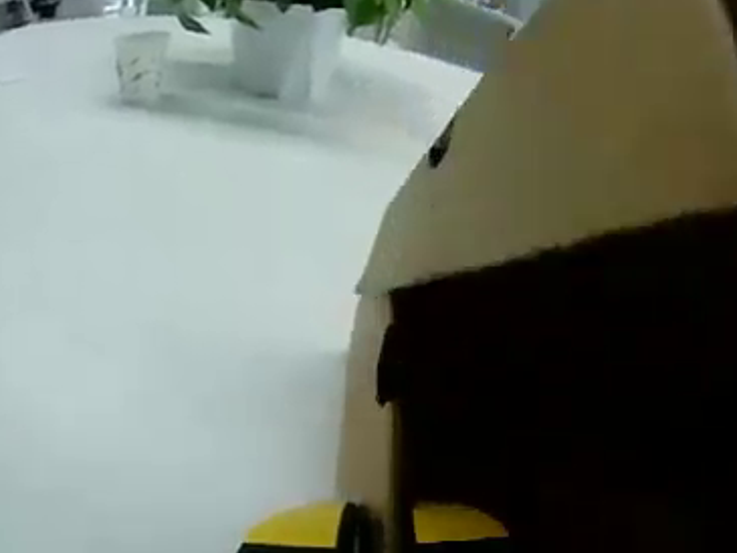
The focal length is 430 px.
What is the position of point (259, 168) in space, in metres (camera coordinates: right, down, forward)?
(-0.094, -0.095, 0.356)

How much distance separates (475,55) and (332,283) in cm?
174.5

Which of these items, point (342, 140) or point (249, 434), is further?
point (342, 140)

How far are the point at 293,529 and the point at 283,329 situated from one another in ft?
0.497

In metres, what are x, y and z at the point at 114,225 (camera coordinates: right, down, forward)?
(-0.179, -0.040, 0.265)

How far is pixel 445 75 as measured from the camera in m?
0.815

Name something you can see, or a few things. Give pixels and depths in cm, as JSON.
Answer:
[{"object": "white table", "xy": [3, 352], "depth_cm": 17.0}]

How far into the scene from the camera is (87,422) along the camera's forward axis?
16.0cm

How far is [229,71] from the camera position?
561 millimetres

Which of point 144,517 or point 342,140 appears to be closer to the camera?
point 144,517

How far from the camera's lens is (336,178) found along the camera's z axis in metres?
0.368

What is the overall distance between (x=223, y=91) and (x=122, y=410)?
44.7cm

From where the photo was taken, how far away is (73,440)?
0.151m

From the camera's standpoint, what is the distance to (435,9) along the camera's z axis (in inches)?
60.49

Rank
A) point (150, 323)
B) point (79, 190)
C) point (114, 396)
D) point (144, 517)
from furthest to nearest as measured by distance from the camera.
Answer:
1. point (79, 190)
2. point (150, 323)
3. point (114, 396)
4. point (144, 517)

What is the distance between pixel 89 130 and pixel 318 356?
365 mm

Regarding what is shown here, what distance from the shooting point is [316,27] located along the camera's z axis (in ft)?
1.439

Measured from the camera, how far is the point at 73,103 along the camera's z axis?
41.7 centimetres
